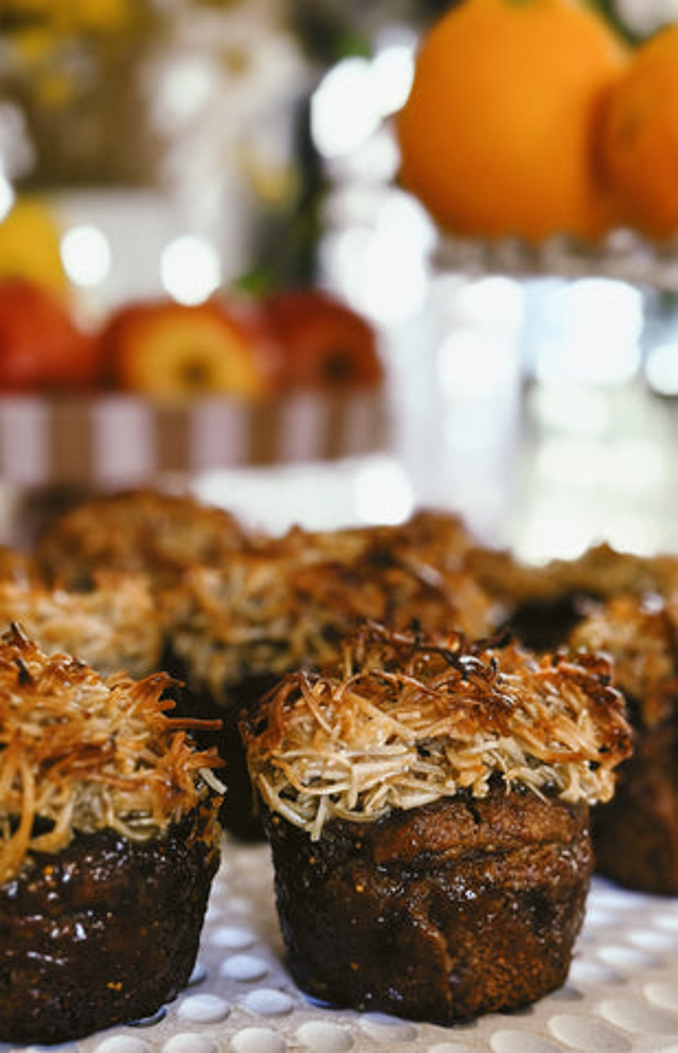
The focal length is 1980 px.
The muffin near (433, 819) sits 0.35 m from the camera.
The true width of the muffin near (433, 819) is 0.07 m.
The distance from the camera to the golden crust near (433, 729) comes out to 0.35 m.
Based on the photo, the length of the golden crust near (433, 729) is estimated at 0.07 m.
